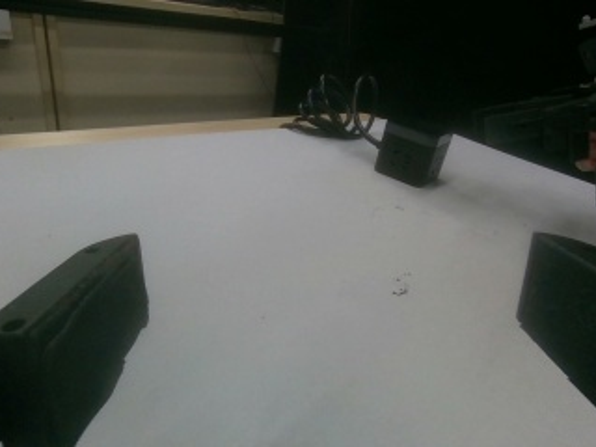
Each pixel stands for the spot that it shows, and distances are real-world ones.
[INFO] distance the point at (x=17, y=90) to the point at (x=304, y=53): 94 centimetres.
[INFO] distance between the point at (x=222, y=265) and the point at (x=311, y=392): 10 centimetres.
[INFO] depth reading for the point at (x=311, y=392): 19 centimetres.
